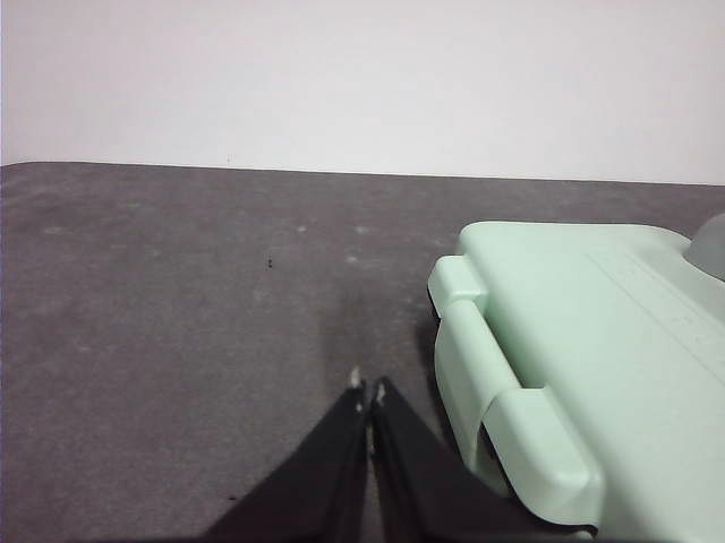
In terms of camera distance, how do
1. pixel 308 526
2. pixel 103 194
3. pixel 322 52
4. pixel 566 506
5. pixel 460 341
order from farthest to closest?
pixel 322 52
pixel 103 194
pixel 460 341
pixel 566 506
pixel 308 526

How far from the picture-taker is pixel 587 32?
0.663 meters

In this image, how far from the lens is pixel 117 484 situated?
0.254 metres

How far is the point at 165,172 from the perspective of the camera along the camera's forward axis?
0.658 meters

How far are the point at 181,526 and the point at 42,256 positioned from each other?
310mm

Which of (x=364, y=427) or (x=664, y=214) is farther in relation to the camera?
(x=664, y=214)

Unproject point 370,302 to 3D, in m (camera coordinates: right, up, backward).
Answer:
(0.000, -0.025, -0.420)

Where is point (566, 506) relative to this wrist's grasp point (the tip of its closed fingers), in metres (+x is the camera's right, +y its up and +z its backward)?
(0.067, -0.054, -0.045)

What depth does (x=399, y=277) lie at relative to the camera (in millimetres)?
460

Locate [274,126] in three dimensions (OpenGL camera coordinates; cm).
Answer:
(-12.5, 19.1, -67.2)

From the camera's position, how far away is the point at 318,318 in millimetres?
393

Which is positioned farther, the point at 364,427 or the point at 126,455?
the point at 126,455

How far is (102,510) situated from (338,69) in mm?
553

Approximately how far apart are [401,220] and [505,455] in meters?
0.400

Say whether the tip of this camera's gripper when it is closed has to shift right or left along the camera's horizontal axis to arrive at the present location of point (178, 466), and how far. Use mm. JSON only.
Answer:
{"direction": "left", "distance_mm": 99}

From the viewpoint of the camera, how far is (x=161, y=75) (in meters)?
0.625

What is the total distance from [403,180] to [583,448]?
0.552 metres

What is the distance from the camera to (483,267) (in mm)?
303

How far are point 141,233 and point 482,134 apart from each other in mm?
460

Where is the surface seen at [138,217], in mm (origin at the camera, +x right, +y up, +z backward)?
(-237, 56, -529)

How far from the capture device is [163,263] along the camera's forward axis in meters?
0.448

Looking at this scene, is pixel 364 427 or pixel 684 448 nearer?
pixel 364 427

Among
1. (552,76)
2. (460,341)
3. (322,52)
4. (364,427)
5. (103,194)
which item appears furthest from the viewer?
(552,76)

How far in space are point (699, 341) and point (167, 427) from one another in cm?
27.5

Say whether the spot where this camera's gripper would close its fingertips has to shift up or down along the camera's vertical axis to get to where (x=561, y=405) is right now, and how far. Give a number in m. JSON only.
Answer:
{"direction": "down", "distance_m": 0.026}

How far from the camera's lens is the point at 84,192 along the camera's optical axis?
0.575 meters

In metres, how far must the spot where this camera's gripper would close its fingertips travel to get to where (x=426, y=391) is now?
0.207
